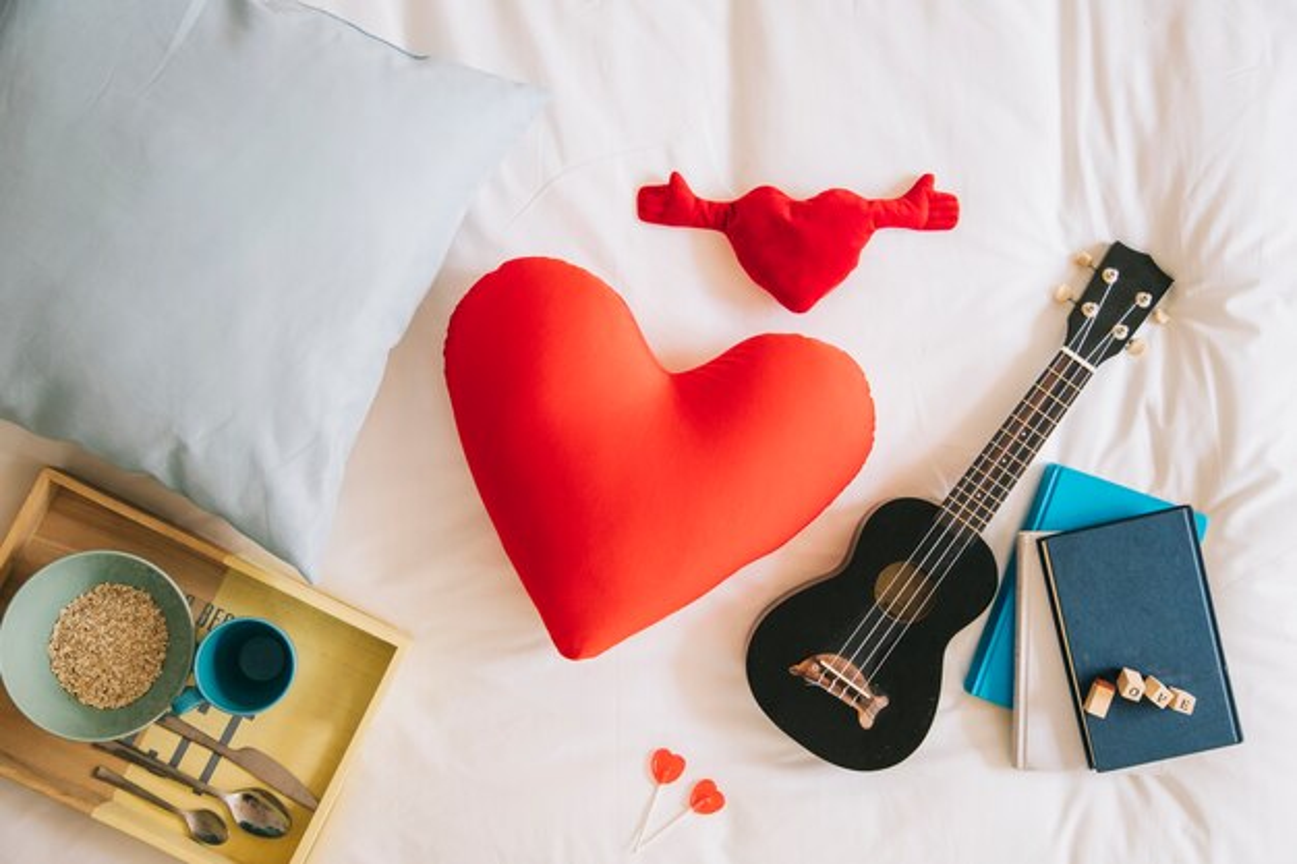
Between the teal notebook at 1049,514 and the red heart pillow at 637,446, the distance is 37.1cm.
The 3D distance between pixel 521,7 and the blue ceramic cup at 241,668 comes to 61.5cm.
The direct distance between pixel 400,442 and pixel 543,407 works out to 16.0cm.
The depth of the teal notebook is 117.8cm.
The blue ceramic cup is at a depth of 114.2cm.
